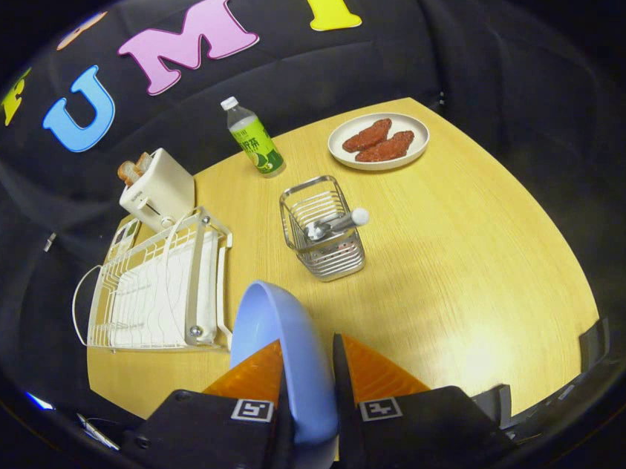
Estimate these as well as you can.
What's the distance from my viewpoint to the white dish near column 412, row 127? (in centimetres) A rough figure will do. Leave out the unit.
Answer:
43
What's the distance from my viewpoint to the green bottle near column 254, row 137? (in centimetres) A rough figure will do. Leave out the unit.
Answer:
41
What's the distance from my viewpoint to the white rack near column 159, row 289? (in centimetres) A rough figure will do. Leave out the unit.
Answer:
41
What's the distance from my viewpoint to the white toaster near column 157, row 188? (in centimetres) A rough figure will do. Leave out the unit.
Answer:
43
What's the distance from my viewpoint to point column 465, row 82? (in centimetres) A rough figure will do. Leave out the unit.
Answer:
53
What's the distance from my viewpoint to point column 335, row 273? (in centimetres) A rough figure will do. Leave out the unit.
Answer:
30
